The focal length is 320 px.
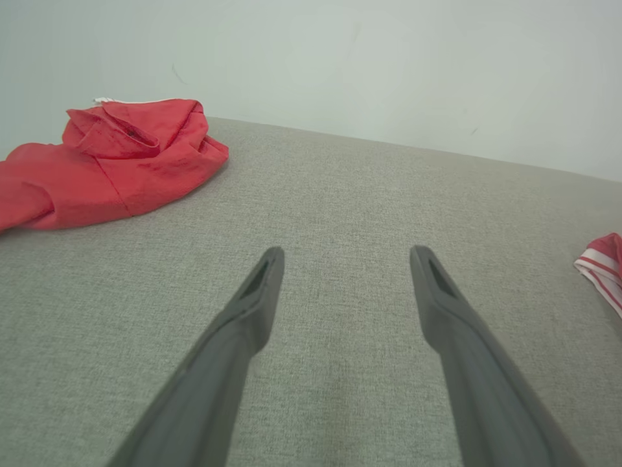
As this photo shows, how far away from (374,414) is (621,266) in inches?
9.38

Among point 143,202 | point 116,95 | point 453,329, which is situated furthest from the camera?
point 116,95

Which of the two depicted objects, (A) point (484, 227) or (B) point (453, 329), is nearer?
(B) point (453, 329)

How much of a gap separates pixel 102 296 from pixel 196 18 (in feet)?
1.766

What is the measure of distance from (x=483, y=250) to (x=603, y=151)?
624mm

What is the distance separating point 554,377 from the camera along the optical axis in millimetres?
181

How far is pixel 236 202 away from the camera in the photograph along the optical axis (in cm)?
29.0

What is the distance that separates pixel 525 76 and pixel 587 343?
1.811ft

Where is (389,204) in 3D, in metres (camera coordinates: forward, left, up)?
(0.304, -0.077, 0.029)

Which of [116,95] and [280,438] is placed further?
[116,95]

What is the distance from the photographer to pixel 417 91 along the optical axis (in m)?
0.586

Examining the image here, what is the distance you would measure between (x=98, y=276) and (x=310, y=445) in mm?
176

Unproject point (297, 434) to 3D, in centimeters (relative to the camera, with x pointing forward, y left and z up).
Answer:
(16.0, 0.7, -10.6)

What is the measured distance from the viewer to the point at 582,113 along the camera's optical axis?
1.873ft

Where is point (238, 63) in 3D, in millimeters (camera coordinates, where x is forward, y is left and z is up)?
(590, 129, 309)

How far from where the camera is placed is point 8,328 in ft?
0.629

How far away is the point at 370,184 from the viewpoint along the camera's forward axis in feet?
1.096

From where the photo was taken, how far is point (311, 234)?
0.262 metres

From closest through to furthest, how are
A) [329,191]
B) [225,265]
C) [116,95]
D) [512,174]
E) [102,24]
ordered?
1. [225,265]
2. [329,191]
3. [512,174]
4. [102,24]
5. [116,95]

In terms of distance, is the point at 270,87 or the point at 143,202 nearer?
the point at 143,202

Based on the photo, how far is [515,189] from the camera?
0.363 meters

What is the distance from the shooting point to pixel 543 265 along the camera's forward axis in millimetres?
251
